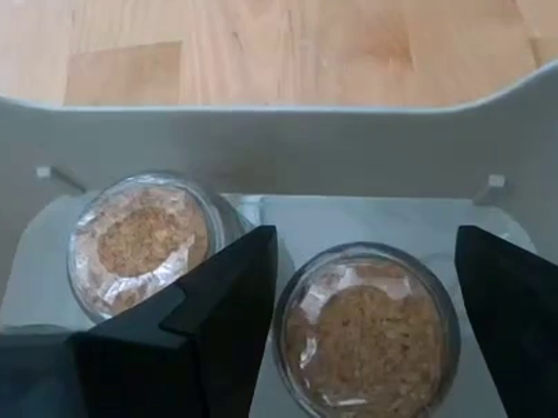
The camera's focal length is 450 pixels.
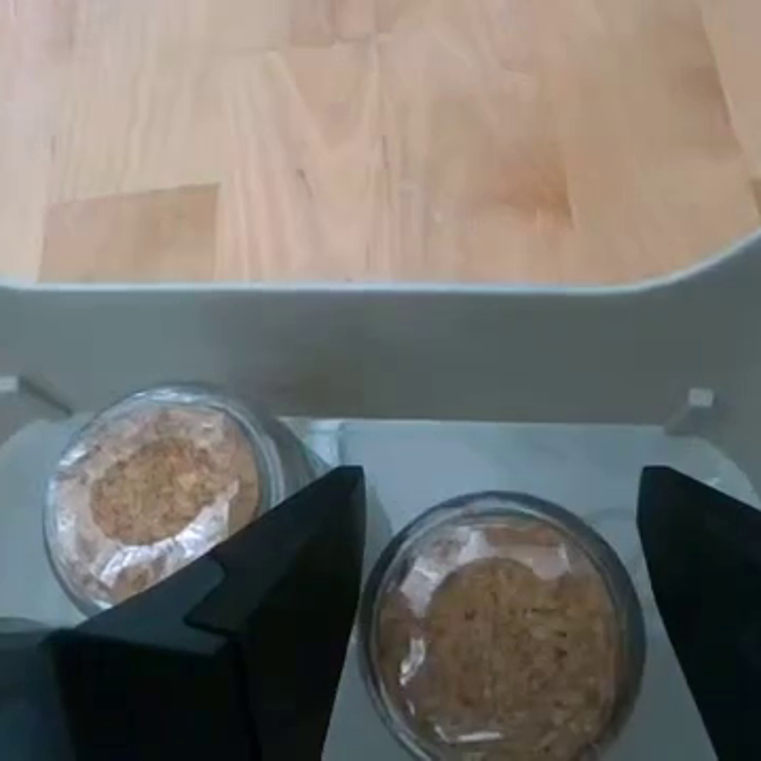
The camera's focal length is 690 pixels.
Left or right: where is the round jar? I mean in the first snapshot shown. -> right
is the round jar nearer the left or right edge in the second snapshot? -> right
